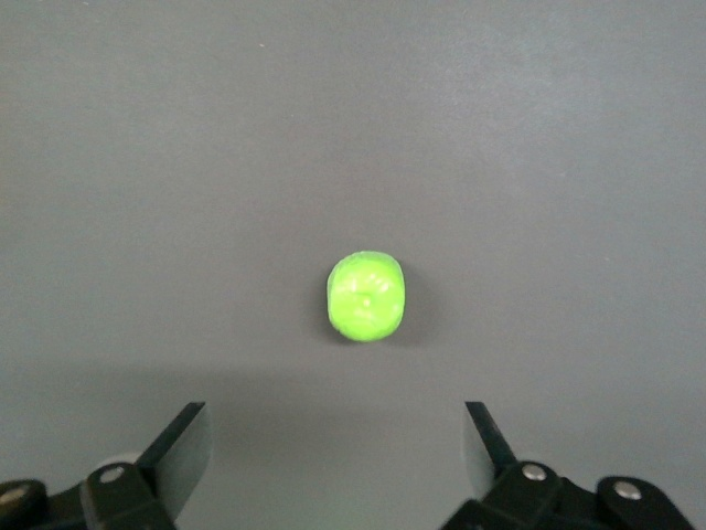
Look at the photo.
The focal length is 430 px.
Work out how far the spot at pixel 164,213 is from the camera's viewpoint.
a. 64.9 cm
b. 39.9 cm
b
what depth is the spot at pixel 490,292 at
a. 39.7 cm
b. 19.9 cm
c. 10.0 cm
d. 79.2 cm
a
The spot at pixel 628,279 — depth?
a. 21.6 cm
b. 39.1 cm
b
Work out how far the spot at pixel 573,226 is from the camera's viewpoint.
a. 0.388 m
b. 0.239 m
a
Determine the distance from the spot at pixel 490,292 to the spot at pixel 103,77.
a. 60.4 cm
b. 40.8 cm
b
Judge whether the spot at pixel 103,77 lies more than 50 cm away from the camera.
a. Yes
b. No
b
